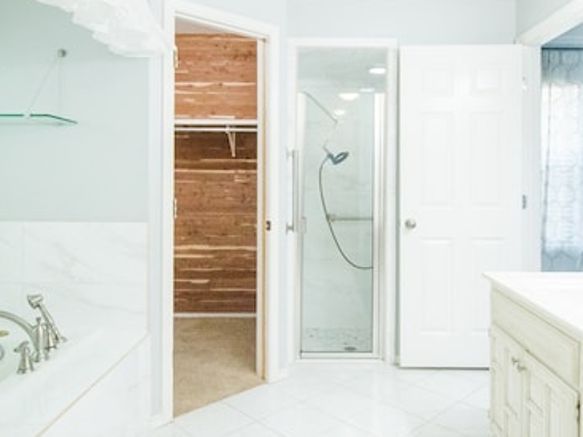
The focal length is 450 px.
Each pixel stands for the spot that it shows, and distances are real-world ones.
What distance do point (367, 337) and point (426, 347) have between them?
46cm

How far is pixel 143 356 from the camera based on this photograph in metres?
2.22

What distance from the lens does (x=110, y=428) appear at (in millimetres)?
1829

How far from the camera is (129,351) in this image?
2.01m

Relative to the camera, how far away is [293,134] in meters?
2.96

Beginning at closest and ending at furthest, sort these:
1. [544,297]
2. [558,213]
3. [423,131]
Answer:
[544,297] < [423,131] < [558,213]

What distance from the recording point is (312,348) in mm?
3301

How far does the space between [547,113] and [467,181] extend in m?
1.50

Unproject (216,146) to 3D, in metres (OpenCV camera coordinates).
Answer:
(-0.65, -0.64, 4.02)

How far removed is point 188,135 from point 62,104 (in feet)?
5.64

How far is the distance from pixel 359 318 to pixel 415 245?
74 centimetres

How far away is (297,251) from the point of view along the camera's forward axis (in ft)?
10.5

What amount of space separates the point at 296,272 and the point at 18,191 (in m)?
1.70

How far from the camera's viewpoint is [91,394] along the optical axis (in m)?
1.66

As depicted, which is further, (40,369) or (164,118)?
(164,118)

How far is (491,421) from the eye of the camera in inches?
82.0

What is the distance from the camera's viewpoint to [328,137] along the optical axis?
3.24 m

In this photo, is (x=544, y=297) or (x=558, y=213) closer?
(x=544, y=297)

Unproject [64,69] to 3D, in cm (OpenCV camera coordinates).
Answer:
(-113, -75, 229)

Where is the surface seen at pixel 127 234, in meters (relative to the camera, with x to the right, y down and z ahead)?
(-0.81, 0.07, 2.33)

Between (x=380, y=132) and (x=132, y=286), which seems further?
(x=380, y=132)

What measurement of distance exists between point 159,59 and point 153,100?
0.72ft

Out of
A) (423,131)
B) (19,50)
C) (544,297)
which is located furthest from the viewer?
(423,131)
